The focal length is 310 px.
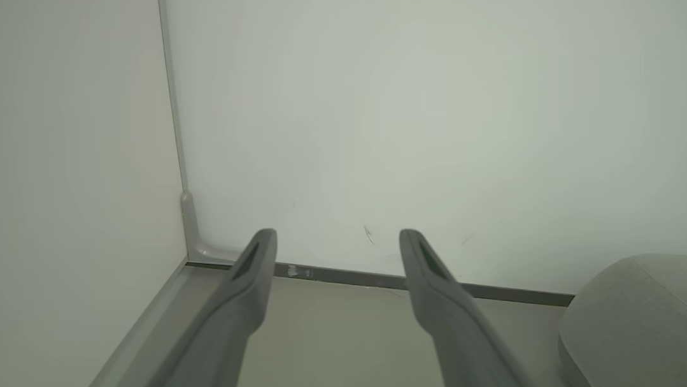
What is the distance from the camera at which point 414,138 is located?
759 mm

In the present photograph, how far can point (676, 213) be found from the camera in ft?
2.65

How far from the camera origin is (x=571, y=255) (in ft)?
2.88

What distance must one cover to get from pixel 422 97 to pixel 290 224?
47.4 centimetres

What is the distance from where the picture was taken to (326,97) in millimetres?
729

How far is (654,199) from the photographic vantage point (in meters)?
0.79

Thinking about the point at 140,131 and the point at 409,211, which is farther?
the point at 409,211

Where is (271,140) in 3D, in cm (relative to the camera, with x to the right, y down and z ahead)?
(-18.0, -13.1, 77.7)

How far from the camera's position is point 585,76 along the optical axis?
67.8 cm

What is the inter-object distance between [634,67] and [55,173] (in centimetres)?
110.7

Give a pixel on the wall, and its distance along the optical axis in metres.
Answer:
(447,100), 0.718 metres

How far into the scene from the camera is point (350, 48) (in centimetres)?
68.2

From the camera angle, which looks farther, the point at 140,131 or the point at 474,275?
the point at 474,275

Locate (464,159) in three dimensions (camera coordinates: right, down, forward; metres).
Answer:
(0.296, -0.083, 0.775)

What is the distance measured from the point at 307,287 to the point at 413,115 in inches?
21.92

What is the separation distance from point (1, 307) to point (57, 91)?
0.976 ft

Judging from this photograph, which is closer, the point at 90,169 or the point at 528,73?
the point at 90,169

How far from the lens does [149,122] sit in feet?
2.14
